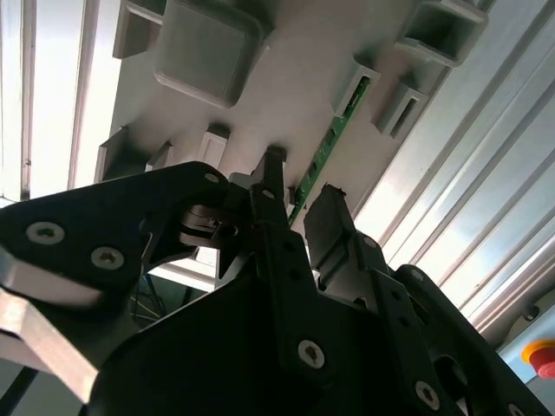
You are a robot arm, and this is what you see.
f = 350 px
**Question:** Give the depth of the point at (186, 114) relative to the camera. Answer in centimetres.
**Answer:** The camera is 25.5 centimetres from the point at (186, 114).

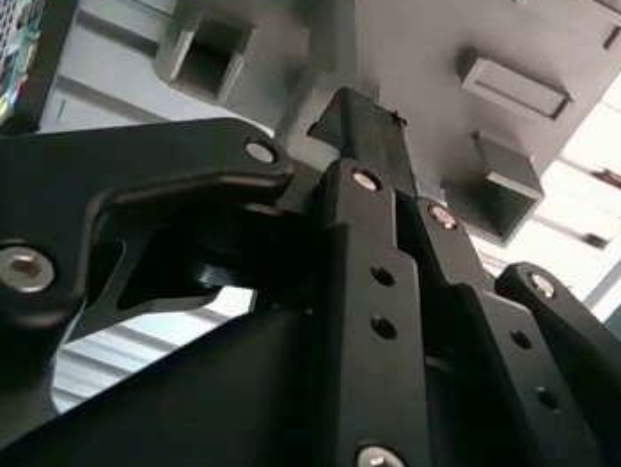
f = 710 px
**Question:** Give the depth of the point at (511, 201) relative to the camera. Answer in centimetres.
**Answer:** The camera is 36.8 centimetres from the point at (511, 201).

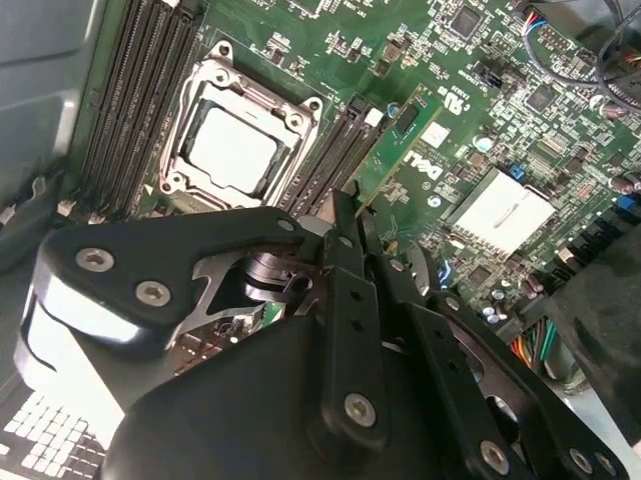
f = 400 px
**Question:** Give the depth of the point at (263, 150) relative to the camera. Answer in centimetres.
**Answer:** The camera is 23.1 centimetres from the point at (263, 150).

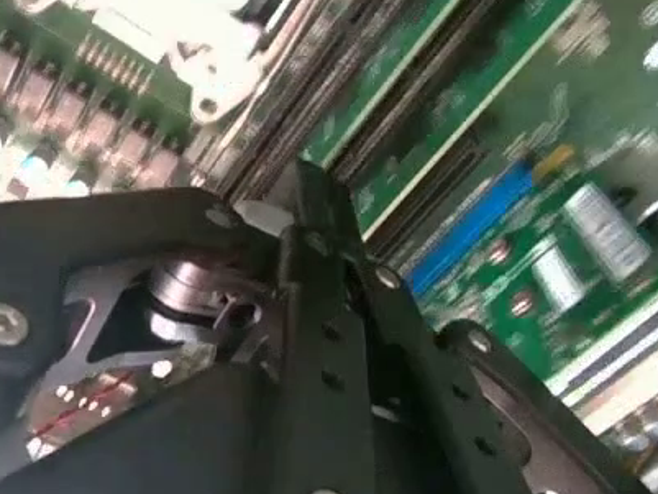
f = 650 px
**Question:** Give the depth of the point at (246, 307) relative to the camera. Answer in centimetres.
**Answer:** The camera is 11.8 centimetres from the point at (246, 307).

